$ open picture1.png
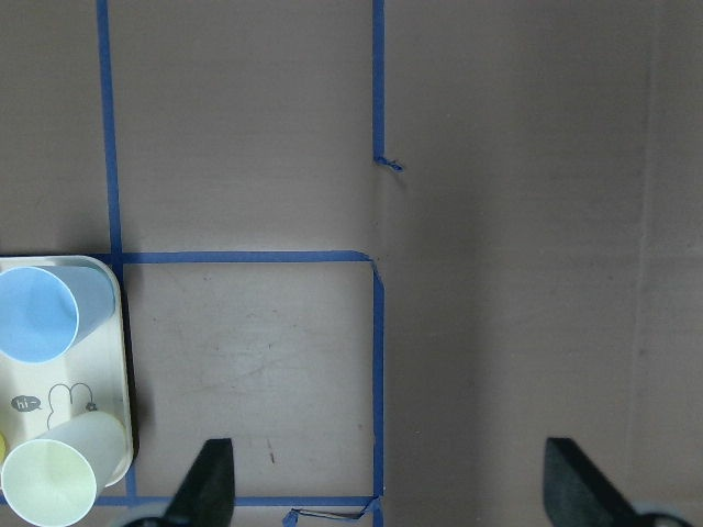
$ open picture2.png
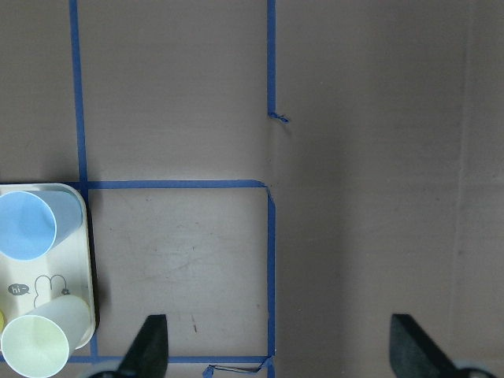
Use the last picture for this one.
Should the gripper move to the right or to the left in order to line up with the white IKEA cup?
left

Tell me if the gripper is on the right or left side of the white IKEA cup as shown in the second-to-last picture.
right

